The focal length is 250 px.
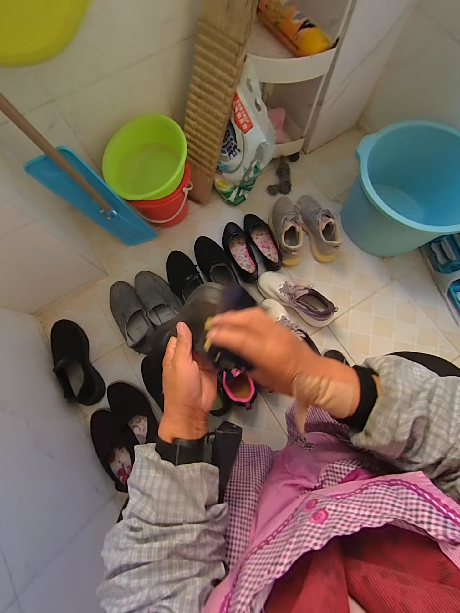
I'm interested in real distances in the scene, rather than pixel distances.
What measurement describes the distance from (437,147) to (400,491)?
40.92 inches

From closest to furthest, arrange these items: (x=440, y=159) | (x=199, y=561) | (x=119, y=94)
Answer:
(x=199, y=561) → (x=119, y=94) → (x=440, y=159)

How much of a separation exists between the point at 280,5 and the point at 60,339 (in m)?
1.07

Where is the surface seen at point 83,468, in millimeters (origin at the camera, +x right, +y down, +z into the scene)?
(-372, 413, 622)

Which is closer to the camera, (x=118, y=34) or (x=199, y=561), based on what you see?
(x=199, y=561)

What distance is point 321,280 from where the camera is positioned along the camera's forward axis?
84.4 centimetres

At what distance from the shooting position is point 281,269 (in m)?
0.85

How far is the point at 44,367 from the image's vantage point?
678 millimetres

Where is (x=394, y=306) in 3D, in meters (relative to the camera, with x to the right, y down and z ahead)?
(0.543, 0.002, 0.810)

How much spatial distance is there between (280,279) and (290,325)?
0.17 metres

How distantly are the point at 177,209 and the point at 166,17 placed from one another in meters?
0.43

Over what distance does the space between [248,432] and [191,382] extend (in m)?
0.52

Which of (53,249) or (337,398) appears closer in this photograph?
(337,398)

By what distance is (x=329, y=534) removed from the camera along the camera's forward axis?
18.9 centimetres

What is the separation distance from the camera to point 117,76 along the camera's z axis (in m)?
0.65

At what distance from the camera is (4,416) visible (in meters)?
0.51

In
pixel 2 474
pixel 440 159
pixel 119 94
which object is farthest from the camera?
pixel 440 159

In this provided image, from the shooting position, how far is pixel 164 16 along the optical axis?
1.949 feet

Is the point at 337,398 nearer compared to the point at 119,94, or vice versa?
the point at 337,398

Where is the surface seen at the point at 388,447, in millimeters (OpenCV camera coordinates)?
(163, 146, 253)

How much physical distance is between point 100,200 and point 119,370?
0.49 m

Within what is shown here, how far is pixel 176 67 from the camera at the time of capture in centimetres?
69.0

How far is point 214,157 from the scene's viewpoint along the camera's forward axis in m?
0.77
